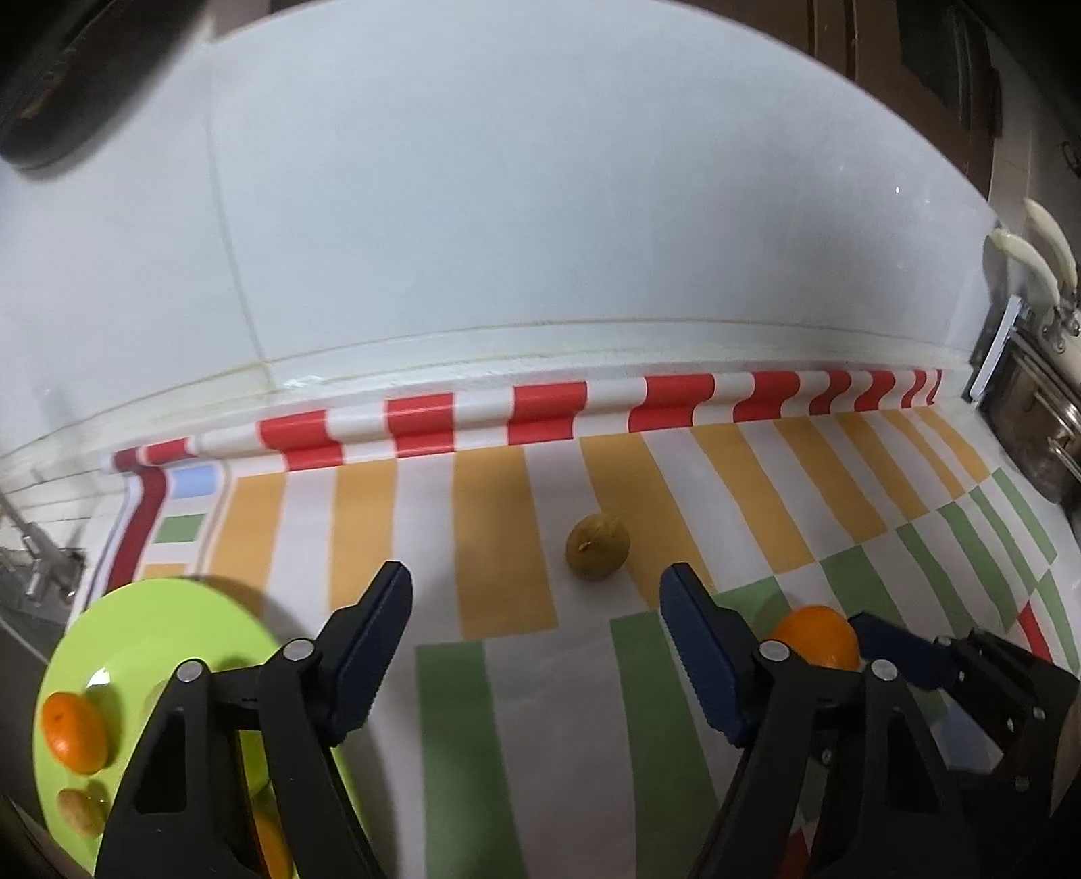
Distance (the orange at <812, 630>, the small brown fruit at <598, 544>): 0.09 m.
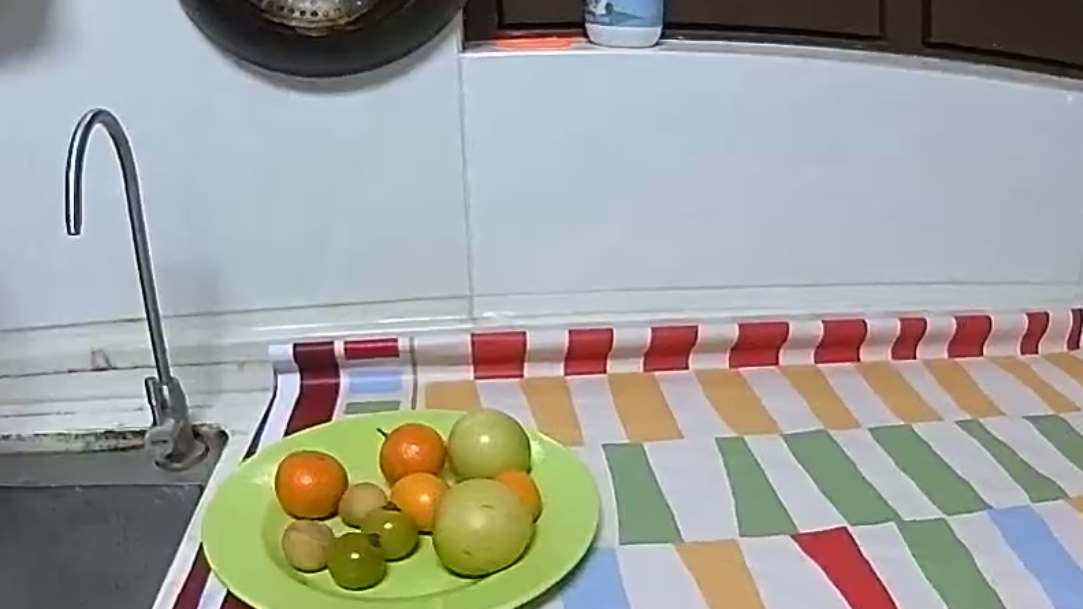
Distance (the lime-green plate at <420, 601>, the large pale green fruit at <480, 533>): 0.04 m.
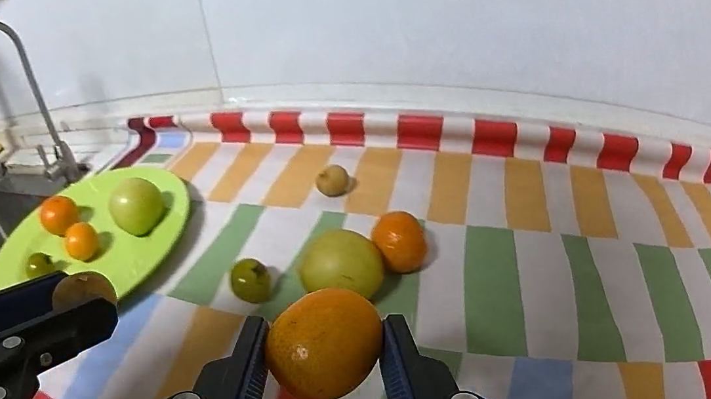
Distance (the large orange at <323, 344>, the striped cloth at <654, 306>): 0.26 m.
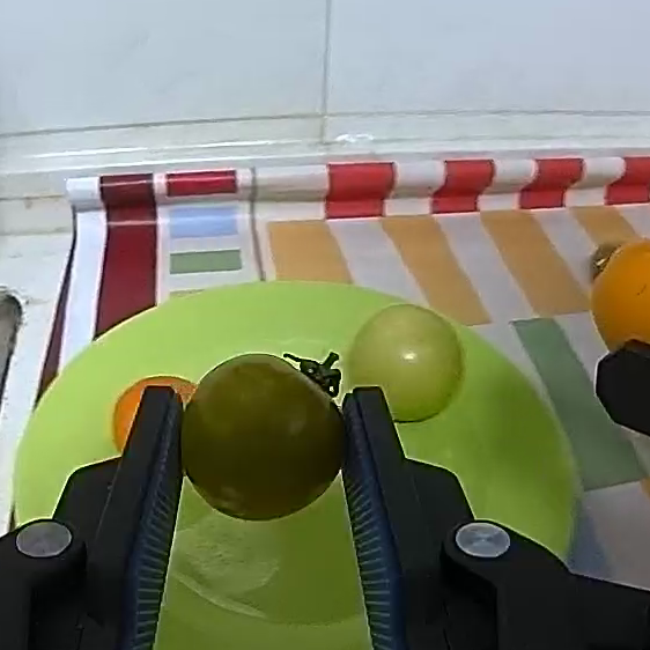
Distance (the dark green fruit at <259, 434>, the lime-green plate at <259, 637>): 0.14 m.
